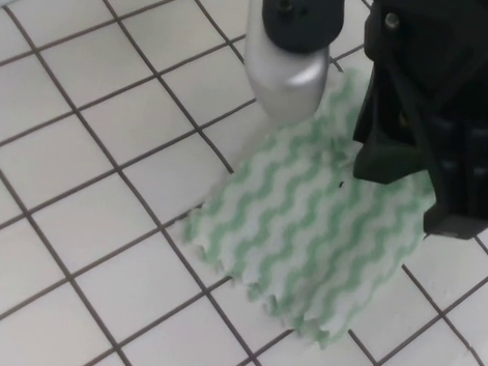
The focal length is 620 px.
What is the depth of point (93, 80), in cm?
34.0
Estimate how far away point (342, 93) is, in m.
0.366
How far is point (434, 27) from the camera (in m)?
0.209
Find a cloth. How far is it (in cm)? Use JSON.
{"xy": [312, 237], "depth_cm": 32.9}
